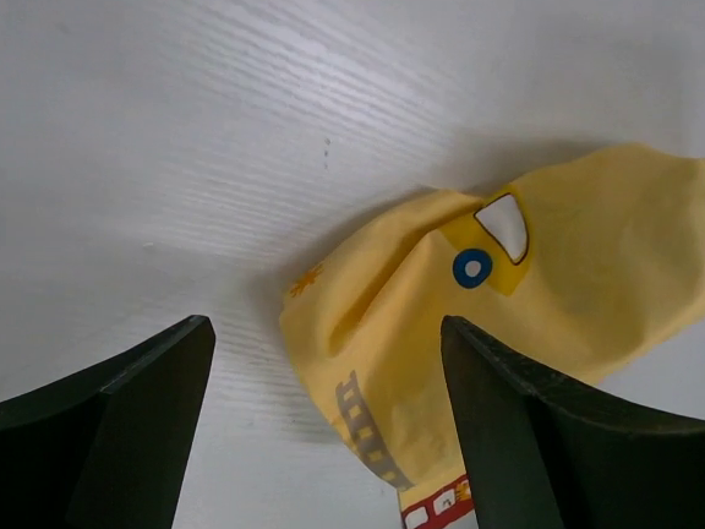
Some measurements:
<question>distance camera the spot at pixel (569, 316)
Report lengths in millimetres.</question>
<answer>In camera coordinates, the spot at pixel (569, 316) has a depth of 207 mm.</answer>
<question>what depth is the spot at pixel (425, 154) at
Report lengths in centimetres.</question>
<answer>The camera sees the spot at pixel (425, 154) at a depth of 22.9 cm.</answer>
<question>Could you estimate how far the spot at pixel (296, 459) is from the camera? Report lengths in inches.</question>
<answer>In camera coordinates, the spot at pixel (296, 459) has a depth of 9.9 in.</answer>
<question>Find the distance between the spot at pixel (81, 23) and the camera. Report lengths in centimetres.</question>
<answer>The distance between the lens and the spot at pixel (81, 23) is 15.1 cm.</answer>
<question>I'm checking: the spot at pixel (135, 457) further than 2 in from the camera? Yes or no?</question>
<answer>Yes.</answer>
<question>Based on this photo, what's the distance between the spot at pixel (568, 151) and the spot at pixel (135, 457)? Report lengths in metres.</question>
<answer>Between the spot at pixel (568, 151) and the spot at pixel (135, 457), the distance is 0.267 m.</answer>
